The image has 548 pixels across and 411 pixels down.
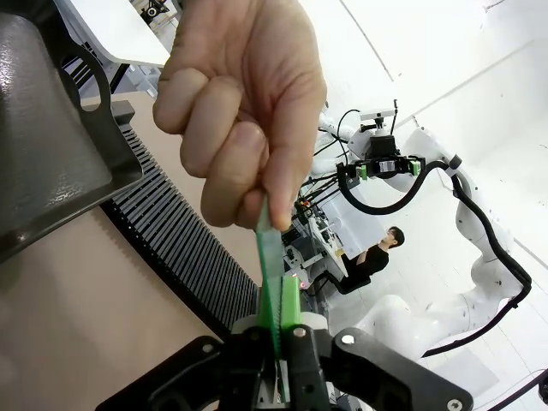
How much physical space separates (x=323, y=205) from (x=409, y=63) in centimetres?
269.2

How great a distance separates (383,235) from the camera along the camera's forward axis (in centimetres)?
240.4

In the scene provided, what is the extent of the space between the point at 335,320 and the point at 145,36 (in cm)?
381.9

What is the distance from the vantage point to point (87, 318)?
0.26m

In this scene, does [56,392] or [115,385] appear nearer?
[56,392]

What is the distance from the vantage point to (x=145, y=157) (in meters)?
0.50

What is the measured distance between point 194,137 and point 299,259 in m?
2.67

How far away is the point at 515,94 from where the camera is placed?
12.282 feet

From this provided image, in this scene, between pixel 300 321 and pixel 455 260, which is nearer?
pixel 300 321

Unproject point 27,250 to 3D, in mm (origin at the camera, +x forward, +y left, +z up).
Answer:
(231, 237, -39)

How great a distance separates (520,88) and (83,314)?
5.88m

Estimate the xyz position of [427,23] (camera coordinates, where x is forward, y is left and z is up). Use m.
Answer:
(3.381, -2.132, 2.587)

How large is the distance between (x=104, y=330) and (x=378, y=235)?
7.810 ft

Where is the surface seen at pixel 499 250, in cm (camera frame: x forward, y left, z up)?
(59.0, -53.0, -9.4)

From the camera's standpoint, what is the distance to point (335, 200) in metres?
2.51

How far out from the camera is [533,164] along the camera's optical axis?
10.995 feet

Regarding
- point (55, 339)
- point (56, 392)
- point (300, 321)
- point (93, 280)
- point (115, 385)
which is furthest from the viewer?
point (93, 280)

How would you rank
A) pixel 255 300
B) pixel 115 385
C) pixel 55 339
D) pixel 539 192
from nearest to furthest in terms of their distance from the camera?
pixel 55 339 < pixel 115 385 < pixel 255 300 < pixel 539 192

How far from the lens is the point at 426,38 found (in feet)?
11.41

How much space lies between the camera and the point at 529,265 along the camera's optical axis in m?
2.47

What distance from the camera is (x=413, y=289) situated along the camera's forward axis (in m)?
3.45

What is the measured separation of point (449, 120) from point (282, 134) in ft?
15.96

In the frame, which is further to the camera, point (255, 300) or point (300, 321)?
point (255, 300)
